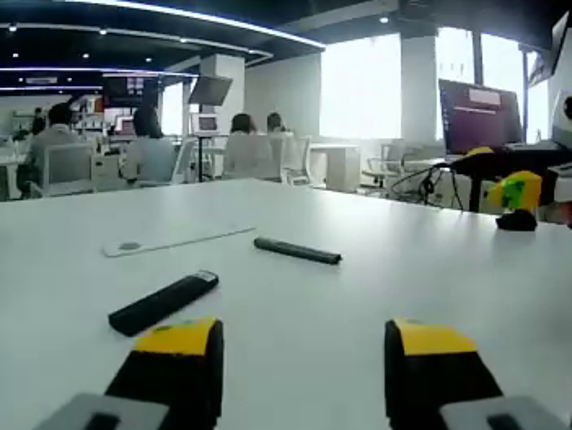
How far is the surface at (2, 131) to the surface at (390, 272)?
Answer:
641.9 centimeters
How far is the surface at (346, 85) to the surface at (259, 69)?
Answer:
198.9 centimeters
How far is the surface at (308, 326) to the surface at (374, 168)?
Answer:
473.4 centimeters
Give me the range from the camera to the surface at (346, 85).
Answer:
527.2 centimeters
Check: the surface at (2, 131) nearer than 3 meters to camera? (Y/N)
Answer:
N
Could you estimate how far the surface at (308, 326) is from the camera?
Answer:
33.0 centimeters
